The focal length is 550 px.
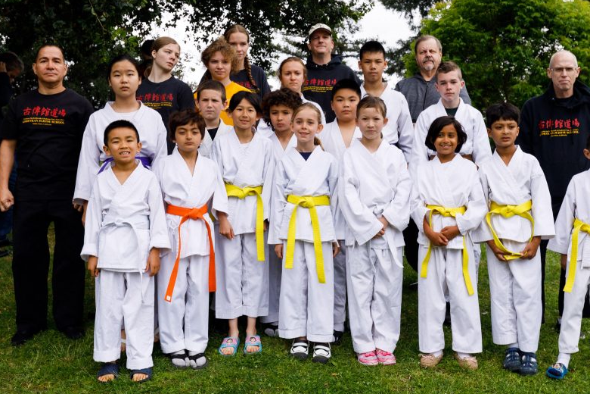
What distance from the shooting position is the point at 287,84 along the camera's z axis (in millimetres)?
5257

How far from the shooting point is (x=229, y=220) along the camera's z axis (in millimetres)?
4705

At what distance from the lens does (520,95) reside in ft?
51.9

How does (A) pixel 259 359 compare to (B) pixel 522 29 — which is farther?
(B) pixel 522 29

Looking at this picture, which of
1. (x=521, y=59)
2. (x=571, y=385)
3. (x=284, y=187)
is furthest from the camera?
(x=521, y=59)

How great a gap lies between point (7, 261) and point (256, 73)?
4.11 m

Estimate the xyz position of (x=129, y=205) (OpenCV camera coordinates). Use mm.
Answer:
(-1190, 61, 4076)

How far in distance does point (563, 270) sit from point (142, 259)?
3.64m

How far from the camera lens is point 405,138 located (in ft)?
16.9

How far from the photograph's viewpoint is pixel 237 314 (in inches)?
185

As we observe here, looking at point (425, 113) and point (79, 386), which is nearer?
point (79, 386)

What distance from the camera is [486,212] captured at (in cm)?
427

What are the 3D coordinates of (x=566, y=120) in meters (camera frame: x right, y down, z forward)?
(2.53, -0.71, 5.04)

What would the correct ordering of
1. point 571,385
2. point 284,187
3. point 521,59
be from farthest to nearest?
point 521,59 → point 284,187 → point 571,385

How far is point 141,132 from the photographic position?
4.53m

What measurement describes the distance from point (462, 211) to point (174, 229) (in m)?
2.23

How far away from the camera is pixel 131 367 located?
160 inches

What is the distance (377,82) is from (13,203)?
3.39 metres

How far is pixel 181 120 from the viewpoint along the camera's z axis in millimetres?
4417

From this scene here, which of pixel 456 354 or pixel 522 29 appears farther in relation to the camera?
pixel 522 29

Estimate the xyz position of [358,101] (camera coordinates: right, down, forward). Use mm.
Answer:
(547, -822, 4752)

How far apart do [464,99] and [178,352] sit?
3503 mm

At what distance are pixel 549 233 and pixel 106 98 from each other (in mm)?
17805
